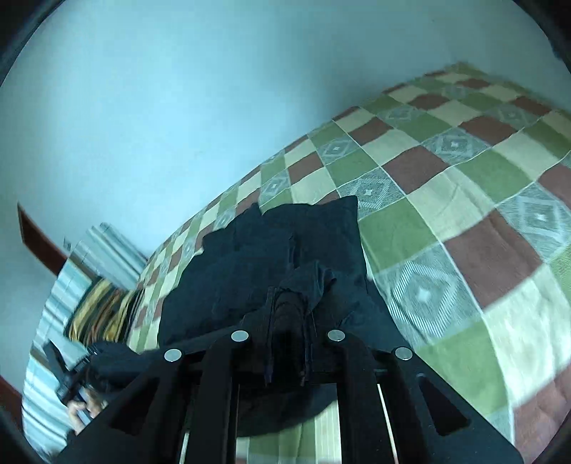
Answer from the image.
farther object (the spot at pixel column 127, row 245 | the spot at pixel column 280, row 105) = spot at pixel column 127, row 245
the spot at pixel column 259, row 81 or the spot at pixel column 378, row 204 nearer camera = spot at pixel column 378, row 204
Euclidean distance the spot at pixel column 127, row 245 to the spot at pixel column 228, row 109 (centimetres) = 96.3
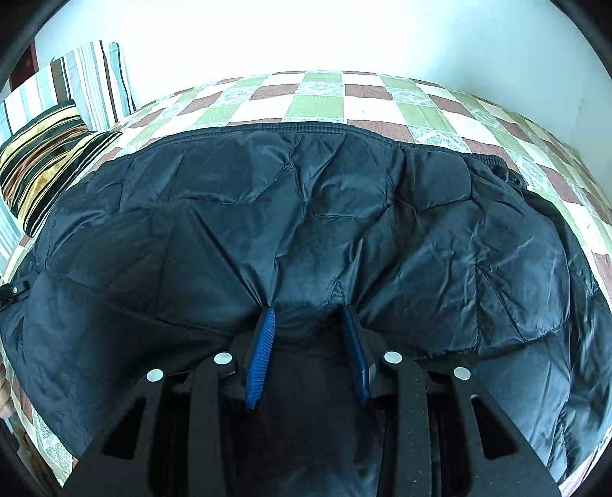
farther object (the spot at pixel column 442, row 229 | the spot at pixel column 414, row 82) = spot at pixel column 414, row 82
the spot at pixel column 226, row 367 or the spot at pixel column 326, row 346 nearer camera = spot at pixel column 226, row 367
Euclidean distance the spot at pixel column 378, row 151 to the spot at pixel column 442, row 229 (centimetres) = 8.3
